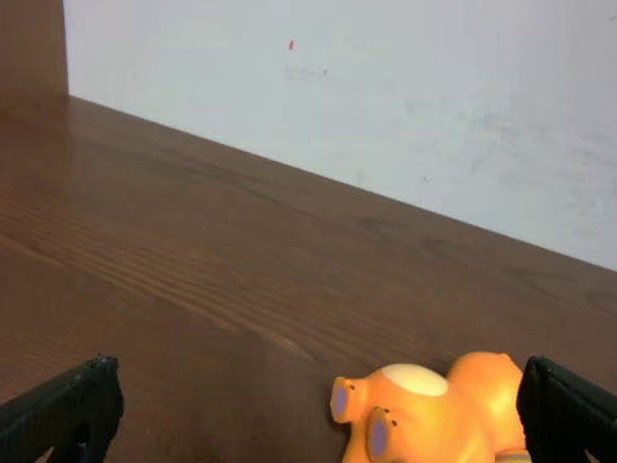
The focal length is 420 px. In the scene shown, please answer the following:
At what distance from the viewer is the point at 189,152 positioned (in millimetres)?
604

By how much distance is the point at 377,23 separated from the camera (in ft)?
1.697

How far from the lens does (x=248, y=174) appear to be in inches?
23.06

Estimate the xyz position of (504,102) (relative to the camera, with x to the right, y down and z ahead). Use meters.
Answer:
(0.245, -0.162, 0.517)

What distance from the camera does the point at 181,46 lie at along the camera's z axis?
0.601m

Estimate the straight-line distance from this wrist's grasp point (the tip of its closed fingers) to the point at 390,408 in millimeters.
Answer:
148

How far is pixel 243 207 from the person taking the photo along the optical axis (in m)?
0.501

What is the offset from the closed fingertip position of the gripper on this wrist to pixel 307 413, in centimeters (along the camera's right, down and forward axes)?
(-0.1, 8.9, 18.6)

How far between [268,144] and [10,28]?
381mm

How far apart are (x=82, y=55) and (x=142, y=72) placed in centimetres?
10.5

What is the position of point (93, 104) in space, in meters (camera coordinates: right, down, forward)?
(-0.351, -0.207, 0.682)

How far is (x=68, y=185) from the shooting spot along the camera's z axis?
461 mm

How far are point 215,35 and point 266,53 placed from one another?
7.8 centimetres

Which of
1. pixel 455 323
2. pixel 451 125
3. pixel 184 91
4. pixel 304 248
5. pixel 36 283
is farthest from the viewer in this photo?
pixel 184 91

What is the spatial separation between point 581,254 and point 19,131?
2.556 ft

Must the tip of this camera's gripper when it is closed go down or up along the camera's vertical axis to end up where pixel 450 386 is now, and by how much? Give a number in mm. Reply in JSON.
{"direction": "down", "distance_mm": 57}

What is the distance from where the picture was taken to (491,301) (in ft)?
1.459

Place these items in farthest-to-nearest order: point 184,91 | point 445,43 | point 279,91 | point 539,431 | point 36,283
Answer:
point 184,91
point 279,91
point 445,43
point 36,283
point 539,431

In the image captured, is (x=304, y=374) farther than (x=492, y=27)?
No

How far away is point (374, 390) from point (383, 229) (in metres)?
0.315

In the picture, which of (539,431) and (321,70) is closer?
(539,431)

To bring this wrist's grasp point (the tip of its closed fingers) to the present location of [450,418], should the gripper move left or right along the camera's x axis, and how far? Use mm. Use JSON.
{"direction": "right", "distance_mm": 75}

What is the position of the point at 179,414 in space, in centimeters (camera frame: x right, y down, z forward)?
(-8.1, 11.5, 26.1)

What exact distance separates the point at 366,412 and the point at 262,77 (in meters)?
0.487

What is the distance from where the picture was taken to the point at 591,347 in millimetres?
413

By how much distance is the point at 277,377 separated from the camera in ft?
0.988
